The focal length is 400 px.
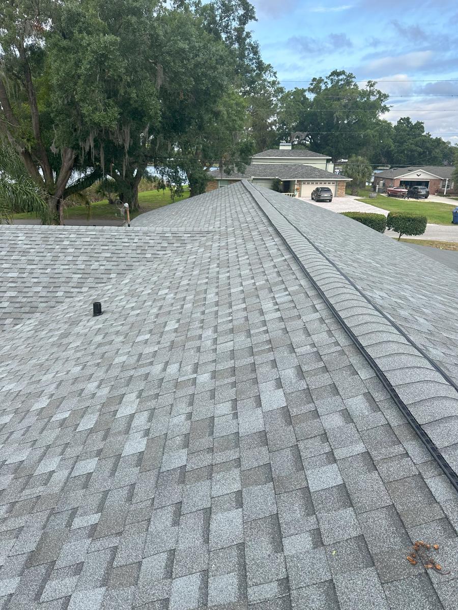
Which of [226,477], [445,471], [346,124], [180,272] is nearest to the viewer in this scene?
[445,471]

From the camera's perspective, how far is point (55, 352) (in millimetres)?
6566

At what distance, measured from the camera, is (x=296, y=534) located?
224cm

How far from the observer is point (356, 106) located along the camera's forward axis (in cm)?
6969

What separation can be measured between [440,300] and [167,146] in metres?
26.0

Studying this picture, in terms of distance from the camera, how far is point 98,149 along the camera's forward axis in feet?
83.4

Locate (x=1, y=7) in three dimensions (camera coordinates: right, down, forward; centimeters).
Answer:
(-1154, -1510, 2019)

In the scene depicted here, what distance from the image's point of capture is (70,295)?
9.80 meters

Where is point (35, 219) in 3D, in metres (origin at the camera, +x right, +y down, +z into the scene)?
(-16.38, -7.27, 33.72)

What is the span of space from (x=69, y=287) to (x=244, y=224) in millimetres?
5160

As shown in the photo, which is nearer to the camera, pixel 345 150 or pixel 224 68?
pixel 224 68

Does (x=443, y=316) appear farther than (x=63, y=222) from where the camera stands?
No

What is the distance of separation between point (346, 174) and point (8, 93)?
5018 cm

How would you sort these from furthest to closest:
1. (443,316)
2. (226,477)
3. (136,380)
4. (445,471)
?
(443,316)
(136,380)
(226,477)
(445,471)

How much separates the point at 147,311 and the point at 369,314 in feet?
12.9

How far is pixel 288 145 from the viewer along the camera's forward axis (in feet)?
212

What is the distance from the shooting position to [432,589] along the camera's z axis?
1.79 m

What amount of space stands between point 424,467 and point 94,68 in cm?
2242

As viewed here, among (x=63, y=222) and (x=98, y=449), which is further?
(x=63, y=222)

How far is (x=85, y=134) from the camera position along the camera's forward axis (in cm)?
2255

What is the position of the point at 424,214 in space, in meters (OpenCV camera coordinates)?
(20.49, -9.51, 41.62)

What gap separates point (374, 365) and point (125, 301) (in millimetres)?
5694

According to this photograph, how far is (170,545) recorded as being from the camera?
245 centimetres
